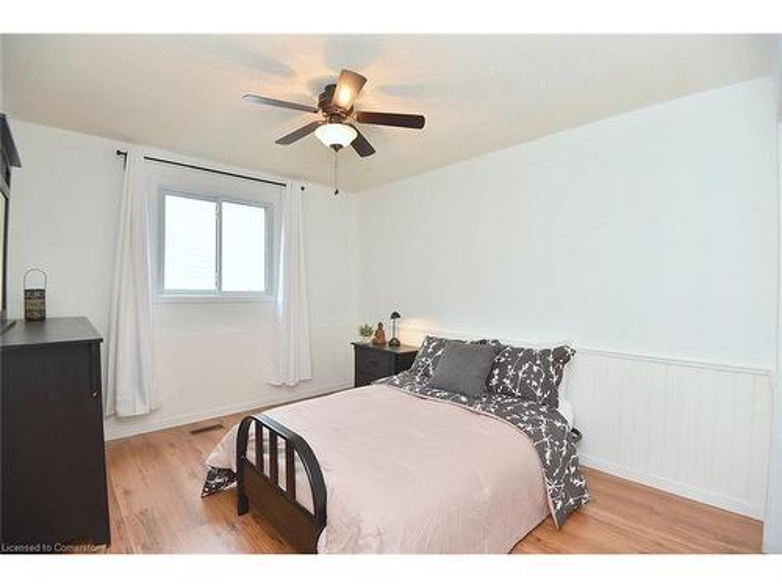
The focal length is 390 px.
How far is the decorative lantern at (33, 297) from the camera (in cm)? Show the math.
Edge pixels: (35, 266), (35, 321)
Real size: about 37.0 cm
Size in pixels = 321 - 266 = 55 px
Depth = focal length * real size / size in pixels = 390 * 37.0 / 55 = 262.4 cm
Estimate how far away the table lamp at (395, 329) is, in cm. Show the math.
Edge pixels: (395, 311), (394, 347)
Real size: about 38.6 cm
Size in pixels = sqrt((395 - 394)^2 + (347 - 311)^2) = 36 px
Depth = focal length * real size / size in pixels = 390 * 38.6 / 36 = 418.2 cm
